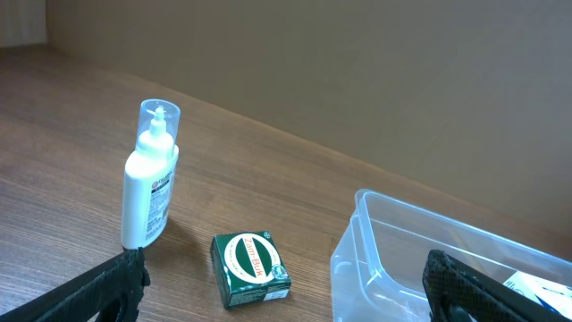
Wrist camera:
[request] How far off is the surface at (525, 202) from whoever took this picture?
[reply] Approximately 646 millimetres.
[request] So which is further, the surface at (188, 219) or the surface at (36, 23)?
[reply] The surface at (36, 23).
[request] For the log: distance between the surface at (525, 202) and the surface at (369, 125)?
[reply] Approximately 405 millimetres.
[request] What depth does the camera see the surface at (289, 242) at?
[reply] Approximately 350 millimetres.
[request] How far is the surface at (188, 219) to the surface at (417, 148)?
[reply] Approximately 493 millimetres.
[request] What's the z-distance of the surface at (369, 125) from the camera?
[reply] Approximately 603 millimetres.
[request] Estimate how far the surface at (36, 23) lies from the surface at (413, 157) in the physical scene.
[reply] Approximately 804 millimetres.
